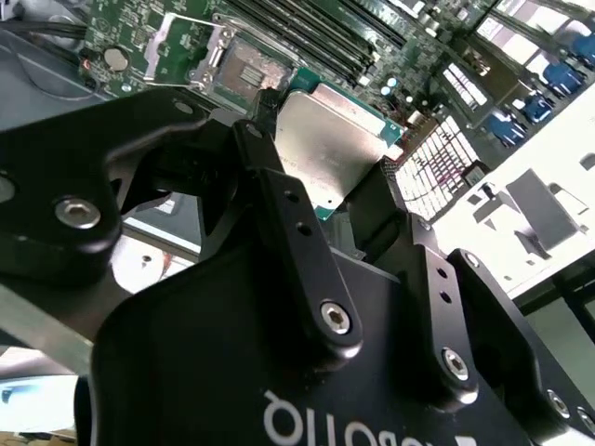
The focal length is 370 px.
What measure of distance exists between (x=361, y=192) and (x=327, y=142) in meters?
0.03

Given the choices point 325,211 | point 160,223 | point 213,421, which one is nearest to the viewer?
point 213,421

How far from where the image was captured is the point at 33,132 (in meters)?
0.07

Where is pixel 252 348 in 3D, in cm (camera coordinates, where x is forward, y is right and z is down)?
(6.5, -0.8, 2.2)

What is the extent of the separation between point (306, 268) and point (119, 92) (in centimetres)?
35.7

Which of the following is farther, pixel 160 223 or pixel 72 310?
pixel 160 223

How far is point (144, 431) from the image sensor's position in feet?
0.16

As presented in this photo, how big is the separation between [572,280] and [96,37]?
182.6 cm

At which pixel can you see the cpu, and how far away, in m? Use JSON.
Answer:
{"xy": [326, 144], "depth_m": 0.150}

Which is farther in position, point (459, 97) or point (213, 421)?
point (459, 97)

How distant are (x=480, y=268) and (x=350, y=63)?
0.851 ft

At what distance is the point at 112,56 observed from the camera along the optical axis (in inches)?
12.98

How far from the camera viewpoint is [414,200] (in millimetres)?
311

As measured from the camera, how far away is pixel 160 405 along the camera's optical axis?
51 millimetres

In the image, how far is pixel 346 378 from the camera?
0.228 feet

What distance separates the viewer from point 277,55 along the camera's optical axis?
32.8 cm

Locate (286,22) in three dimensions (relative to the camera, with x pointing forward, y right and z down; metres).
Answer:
(0.310, -0.007, -0.169)

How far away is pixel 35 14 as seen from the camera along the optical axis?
0.33 meters
